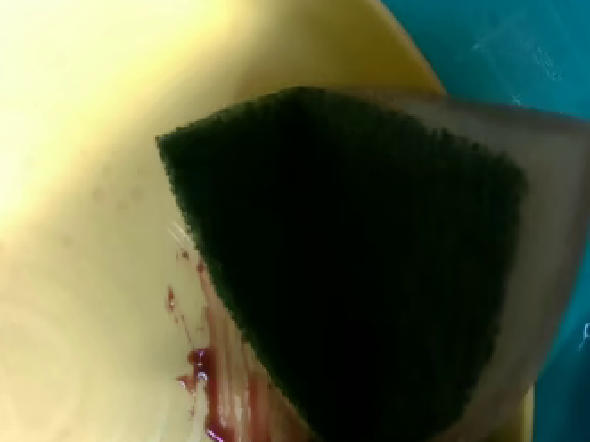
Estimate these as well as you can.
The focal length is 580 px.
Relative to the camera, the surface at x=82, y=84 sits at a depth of 10 centimeters.
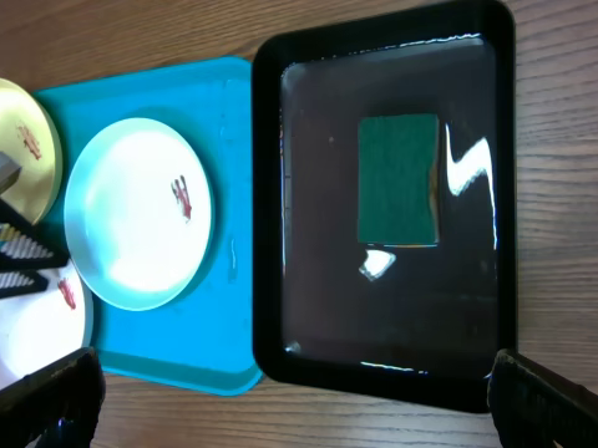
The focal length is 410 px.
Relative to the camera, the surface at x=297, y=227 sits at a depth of 34 centimeters.
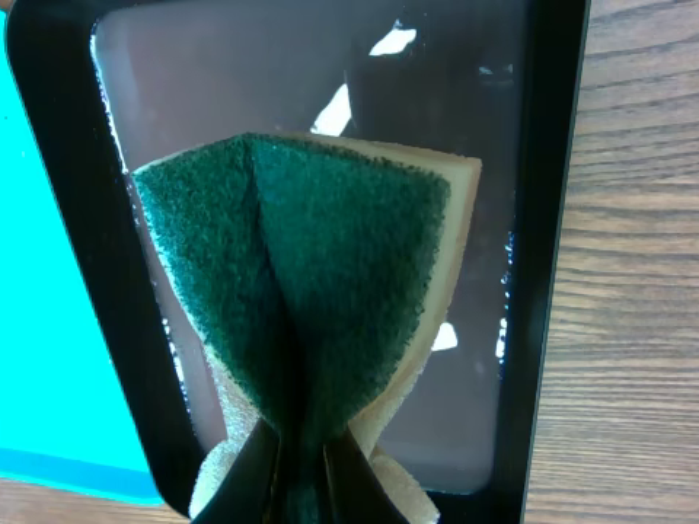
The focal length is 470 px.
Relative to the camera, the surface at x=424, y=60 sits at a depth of 17 centimeters.
